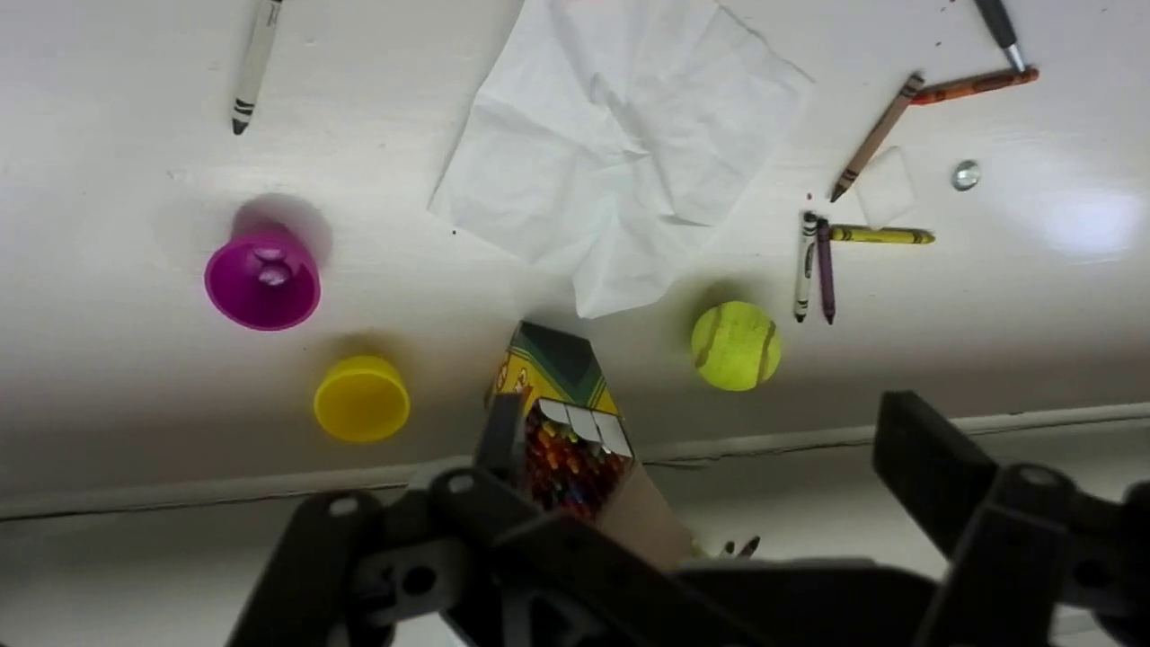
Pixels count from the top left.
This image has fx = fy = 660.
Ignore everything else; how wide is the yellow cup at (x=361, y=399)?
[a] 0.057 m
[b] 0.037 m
[a] 0.057 m
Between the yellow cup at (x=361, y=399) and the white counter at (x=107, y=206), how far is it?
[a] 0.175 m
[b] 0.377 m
[a] 0.175 m
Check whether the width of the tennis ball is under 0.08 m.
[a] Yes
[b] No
[a] Yes
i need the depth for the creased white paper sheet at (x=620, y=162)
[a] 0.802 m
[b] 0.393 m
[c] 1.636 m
[b] 0.393 m
